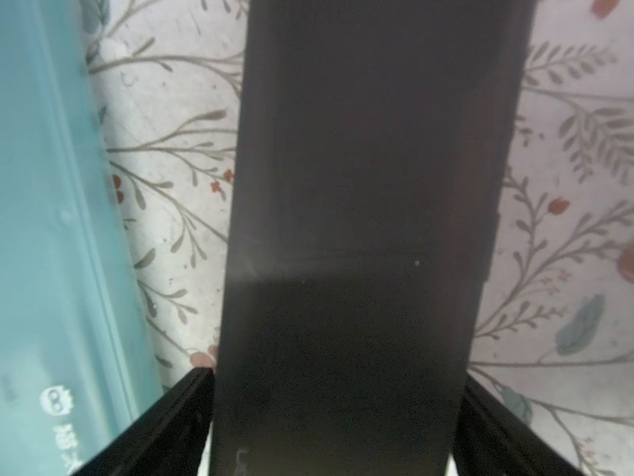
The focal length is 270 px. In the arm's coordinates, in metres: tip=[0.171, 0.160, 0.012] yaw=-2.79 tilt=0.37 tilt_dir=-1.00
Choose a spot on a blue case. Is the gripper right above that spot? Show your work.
Blue case: at (53, 372)
Where the gripper would land: (329, 375)
Offset right in the picture ≈ -0.090 m
Offset up in the picture ≈ 0.008 m
Picture right, in the arm's axes = (cos(yaw), sin(yaw)) = (cos(-2.79), sin(-2.79)) = (-0.939, -0.344)
Picture up, in the arm's axes = (-sin(yaw), cos(yaw)) = (0.344, -0.939)
Move = offset right * picture right + offset up * picture up = -0.090 * (-0.939, -0.344) + 0.008 * (0.344, -0.939) = (0.087, 0.023) m
Target = tip + move = (0.171, 0.160) + (0.087, 0.023) = (0.258, 0.183) m
Length of the move = sqrt(0.087^2 + 0.023^2) = 0.090 m
Lined up (within 0.02 m)? 0.090 >= 0.02, so no
